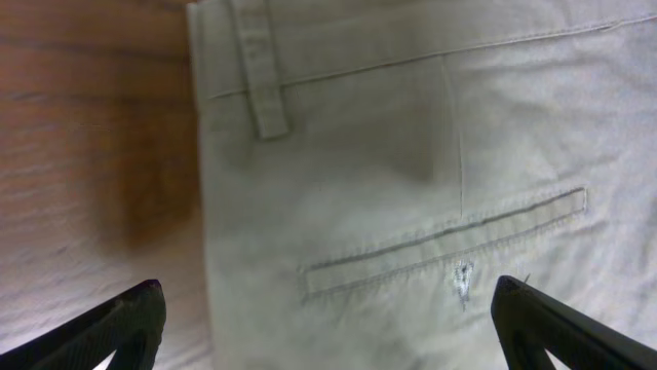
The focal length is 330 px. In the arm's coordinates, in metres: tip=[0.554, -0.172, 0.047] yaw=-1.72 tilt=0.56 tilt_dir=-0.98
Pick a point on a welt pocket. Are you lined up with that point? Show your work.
Welt pocket: at (318, 281)
Where the gripper would land: (277, 261)
Gap right in the picture ≈ 0.016 m
Gap up in the picture ≈ -0.009 m
Picture right, in the arm's axes = (cos(yaw), sin(yaw)) = (cos(-1.72), sin(-1.72)) = (-0.149, -0.989)
Picture up, in the arm's axes = (-sin(yaw), cos(yaw)) = (0.989, -0.149)
Move = gap right * picture right + gap up * picture up = 0.016 * (-0.149, -0.989) + (-0.009) * (0.989, -0.149) = (-0.011, -0.014) m
Goal = tip + move = (0.554, -0.172) + (-0.011, -0.014) = (0.543, -0.186) m
Length of the move = sqrt((-0.011)^2 + (-0.014)^2) = 0.018 m
Lined up (within 0.02 m)? 0.018 < 0.02, so yes
